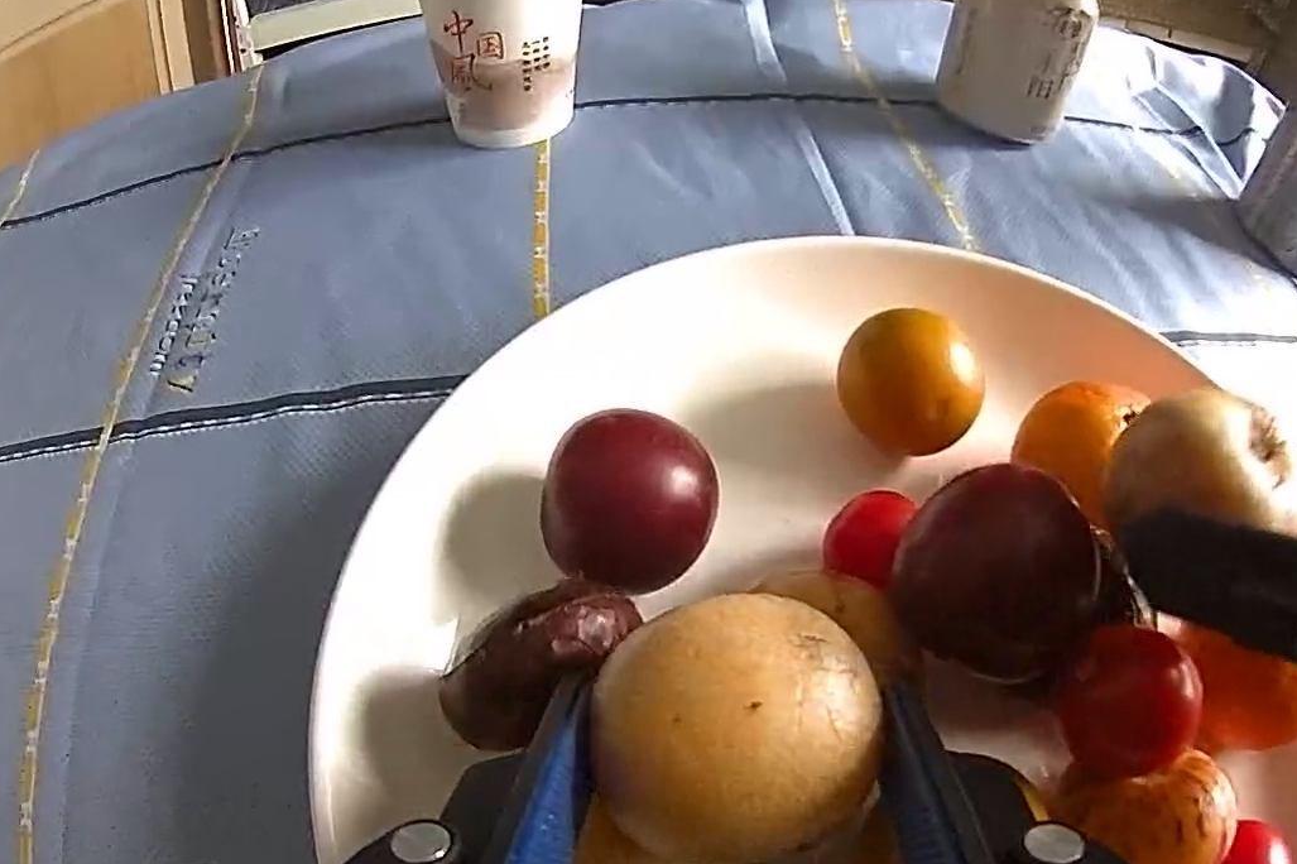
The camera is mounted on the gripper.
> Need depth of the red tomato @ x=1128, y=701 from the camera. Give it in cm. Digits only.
12.2
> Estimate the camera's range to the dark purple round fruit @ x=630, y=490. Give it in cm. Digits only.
15.3
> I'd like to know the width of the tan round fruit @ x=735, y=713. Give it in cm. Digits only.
4.1
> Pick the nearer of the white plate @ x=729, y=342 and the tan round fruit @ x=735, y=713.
tan round fruit
